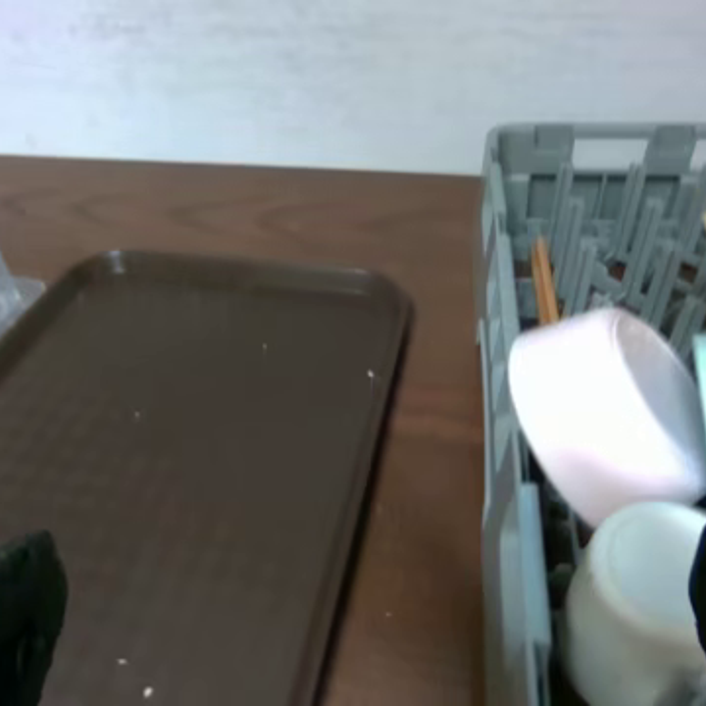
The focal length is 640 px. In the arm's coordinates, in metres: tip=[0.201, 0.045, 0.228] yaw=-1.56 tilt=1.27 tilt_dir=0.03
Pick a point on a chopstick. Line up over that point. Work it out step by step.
Chopstick: at (542, 275)
Where the gripper would land: below the image
Offset right in the image ≈ 0.122 m
Offset up in the image ≈ 0.363 m
Image right, in the arm's axes = (cos(yaw), sin(yaw)) = (cos(-1.56), sin(-1.56)) = (0.011, -1.000)
Image up, in the arm's axes = (-sin(yaw), cos(yaw)) = (1.000, 0.011)
Move = offset right · image right + offset up · image up = 0.122 · (0.011, -1.000) + 0.363 · (1.000, 0.011) = (0.364, -0.118) m
Target = tip + move = (0.201, 0.045) + (0.364, -0.118) = (0.565, -0.073) m
Distance to move = √(0.364² + (-0.118)²) = 0.383 m
Lined up before the move (within 0.02 m)? 0.383 ≥ 0.02, so no
